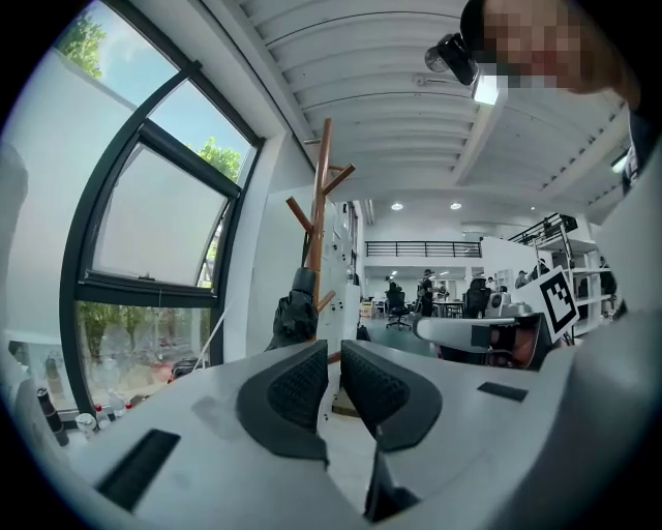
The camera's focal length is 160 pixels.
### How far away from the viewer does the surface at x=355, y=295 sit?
181.4 cm from the camera.

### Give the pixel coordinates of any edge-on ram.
This photo doesn't show any edge-on ram.

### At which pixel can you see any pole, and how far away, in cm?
x=319, y=207, 34.4 cm

